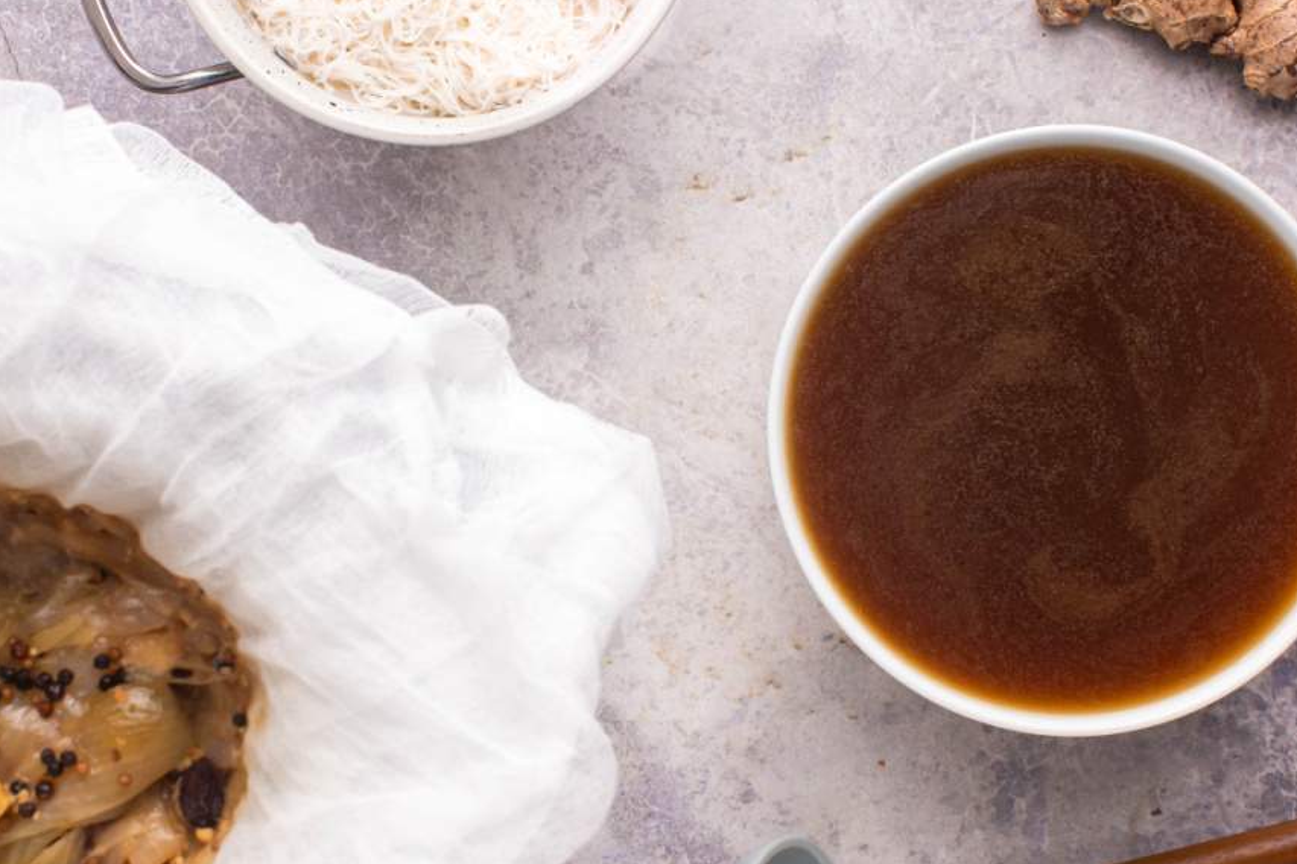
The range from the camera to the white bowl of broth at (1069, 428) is 787 mm.
